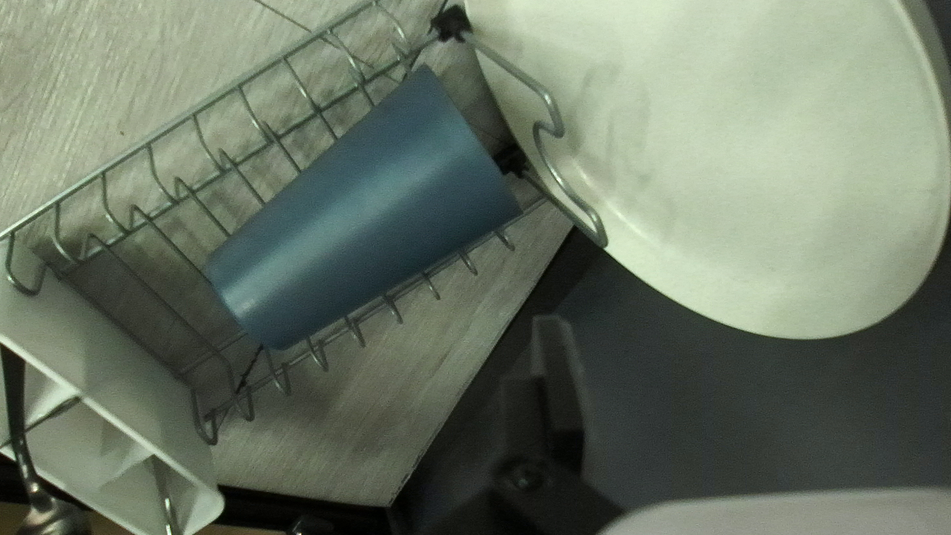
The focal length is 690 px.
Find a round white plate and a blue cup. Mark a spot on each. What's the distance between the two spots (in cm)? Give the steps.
Round white plate: at (756, 149), depth ≈ 30.4 cm
Blue cup: at (398, 195), depth ≈ 31.3 cm
Gap in the image plane ≈ 16.0 cm
Depth gap = 31.3 - 30.4 = 0.9 cm
Distance = √(gap in the image plane² + depth gap²) = √(16.0² + 0.9²) = 16.0 cm
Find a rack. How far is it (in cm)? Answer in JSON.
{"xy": [240, 144], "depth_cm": 36.7}
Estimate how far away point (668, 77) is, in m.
0.319
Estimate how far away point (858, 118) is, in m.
0.248
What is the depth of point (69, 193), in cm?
34.2
